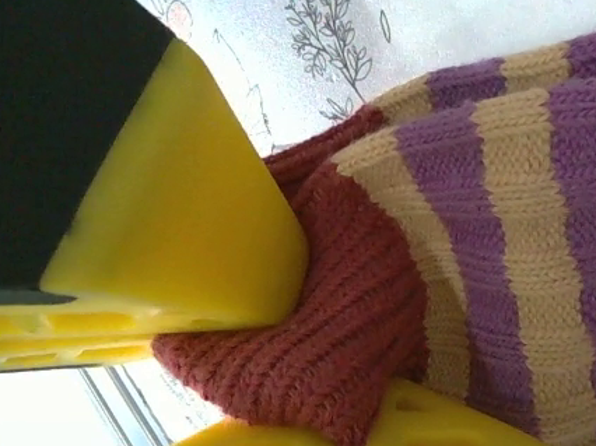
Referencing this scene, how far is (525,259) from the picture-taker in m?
0.077

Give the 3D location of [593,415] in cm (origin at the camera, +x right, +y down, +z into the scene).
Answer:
(4.6, 3.0, 8.2)

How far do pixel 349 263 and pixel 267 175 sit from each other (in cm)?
1.8

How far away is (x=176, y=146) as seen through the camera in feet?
0.215

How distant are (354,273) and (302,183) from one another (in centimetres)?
1.8

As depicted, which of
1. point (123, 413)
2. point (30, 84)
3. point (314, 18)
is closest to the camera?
point (30, 84)

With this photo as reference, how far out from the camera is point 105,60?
0.066 meters

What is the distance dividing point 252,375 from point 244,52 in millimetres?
79

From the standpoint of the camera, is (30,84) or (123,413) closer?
(30,84)

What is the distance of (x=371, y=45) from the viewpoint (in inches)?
4.03

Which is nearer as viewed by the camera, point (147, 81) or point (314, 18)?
point (147, 81)

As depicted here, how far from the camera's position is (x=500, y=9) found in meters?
0.084

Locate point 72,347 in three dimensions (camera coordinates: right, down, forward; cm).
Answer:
(-3.6, 2.0, 9.0)

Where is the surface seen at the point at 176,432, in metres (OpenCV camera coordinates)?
(-0.046, 0.081, 0.218)

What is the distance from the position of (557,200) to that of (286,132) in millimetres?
68

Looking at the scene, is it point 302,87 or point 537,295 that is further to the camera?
point 302,87

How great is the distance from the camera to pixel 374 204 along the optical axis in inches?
3.45

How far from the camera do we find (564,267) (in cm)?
7.5

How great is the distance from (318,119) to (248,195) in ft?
0.158

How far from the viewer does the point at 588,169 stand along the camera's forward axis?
6.9 cm

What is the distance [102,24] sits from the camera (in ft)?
0.222

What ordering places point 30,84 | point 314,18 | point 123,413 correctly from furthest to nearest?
1. point 123,413
2. point 314,18
3. point 30,84
